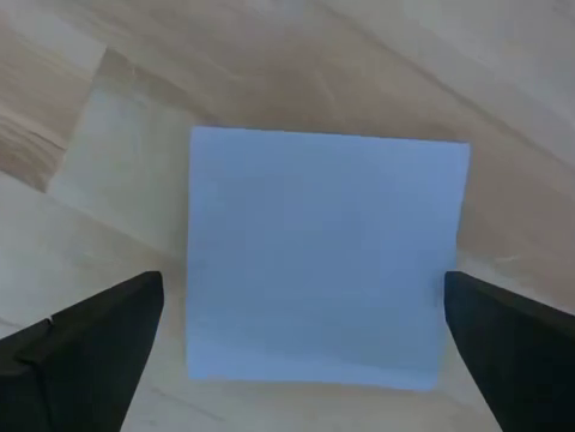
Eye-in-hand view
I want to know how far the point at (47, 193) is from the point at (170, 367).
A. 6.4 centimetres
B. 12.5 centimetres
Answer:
A
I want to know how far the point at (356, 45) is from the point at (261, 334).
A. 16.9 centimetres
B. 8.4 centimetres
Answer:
B
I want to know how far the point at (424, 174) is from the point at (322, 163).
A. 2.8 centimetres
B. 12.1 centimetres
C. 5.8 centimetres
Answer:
A
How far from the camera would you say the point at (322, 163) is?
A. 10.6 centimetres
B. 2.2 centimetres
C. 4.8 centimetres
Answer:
A
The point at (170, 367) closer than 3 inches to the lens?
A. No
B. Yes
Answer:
A
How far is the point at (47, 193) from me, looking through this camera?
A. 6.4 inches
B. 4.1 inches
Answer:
B
